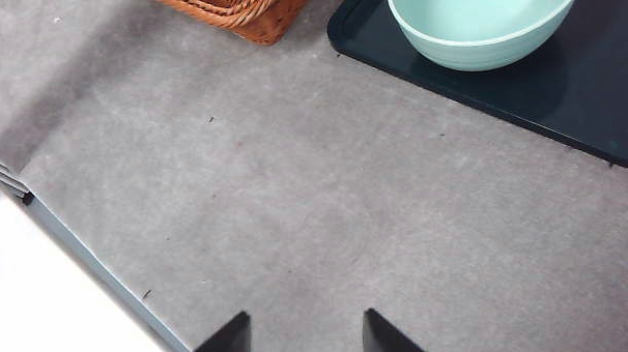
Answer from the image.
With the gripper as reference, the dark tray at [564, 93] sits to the right.
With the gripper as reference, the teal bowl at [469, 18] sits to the right.
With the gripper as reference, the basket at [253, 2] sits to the left.
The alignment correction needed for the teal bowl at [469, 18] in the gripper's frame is 125 millimetres to the right and 82 millimetres up.
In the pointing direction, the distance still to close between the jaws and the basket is 284 millimetres.
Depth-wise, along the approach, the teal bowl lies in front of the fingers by 281 millimetres.
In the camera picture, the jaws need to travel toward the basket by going up.
